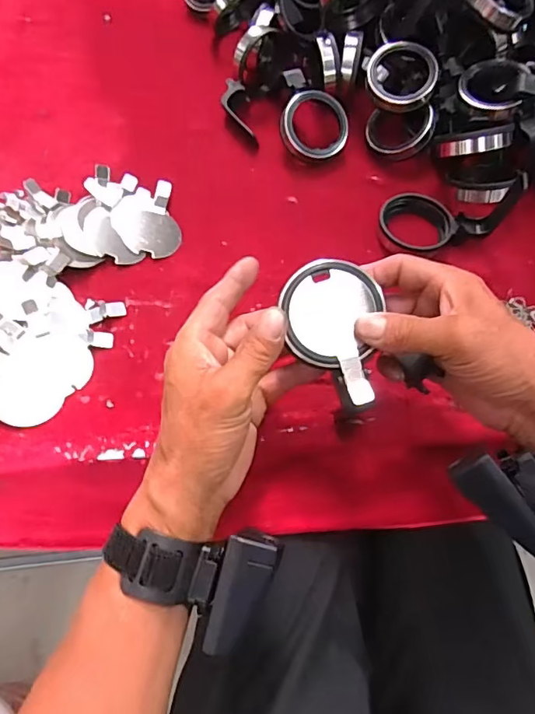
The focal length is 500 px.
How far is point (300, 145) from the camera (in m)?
0.506
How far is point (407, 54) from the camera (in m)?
0.492
